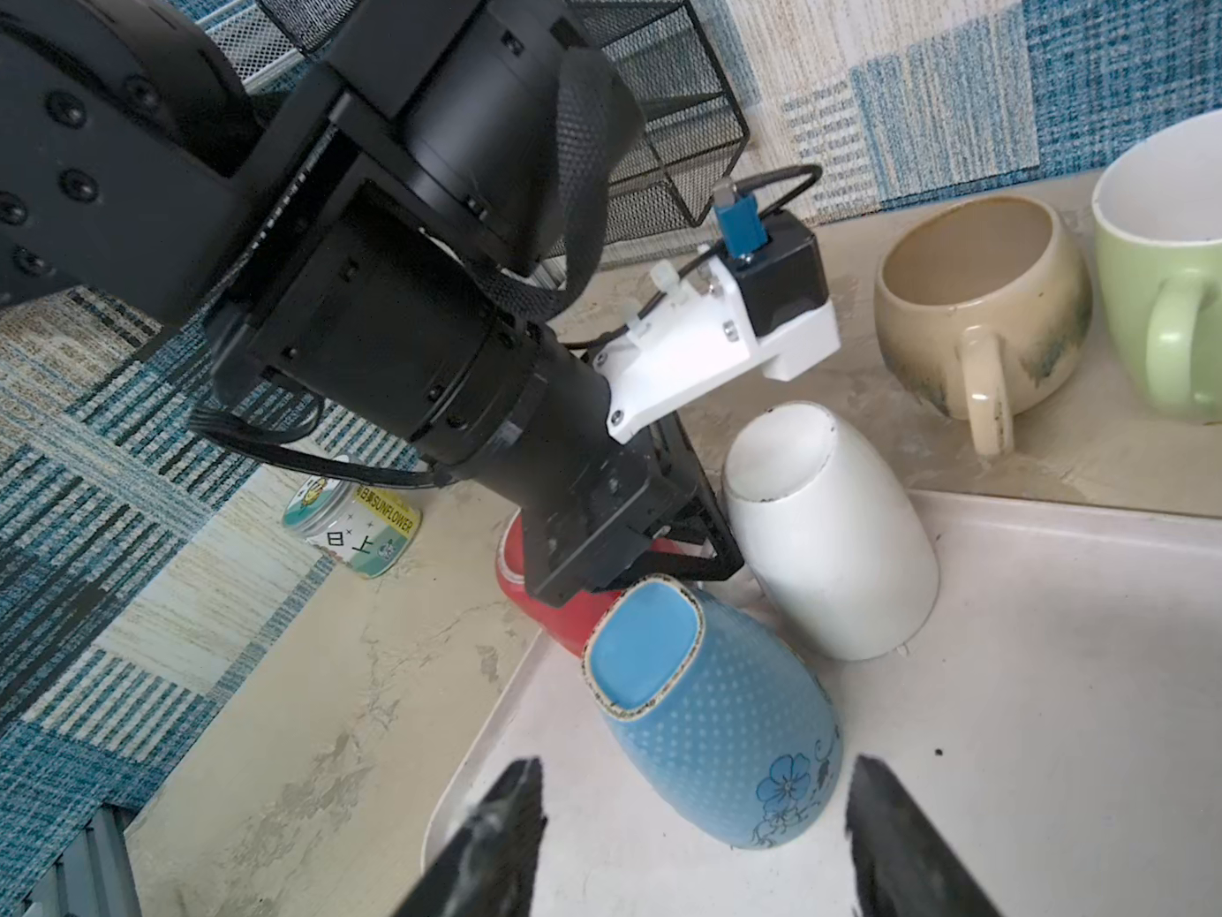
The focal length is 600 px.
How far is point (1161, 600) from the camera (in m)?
0.241
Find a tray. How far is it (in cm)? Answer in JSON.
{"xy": [1142, 672], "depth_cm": 22.9}
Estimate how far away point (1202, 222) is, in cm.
26.7
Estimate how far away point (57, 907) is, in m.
0.507
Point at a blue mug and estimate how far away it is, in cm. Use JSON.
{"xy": [720, 728], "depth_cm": 21.7}
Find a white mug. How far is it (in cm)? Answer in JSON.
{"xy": [829, 534], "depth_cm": 24.4}
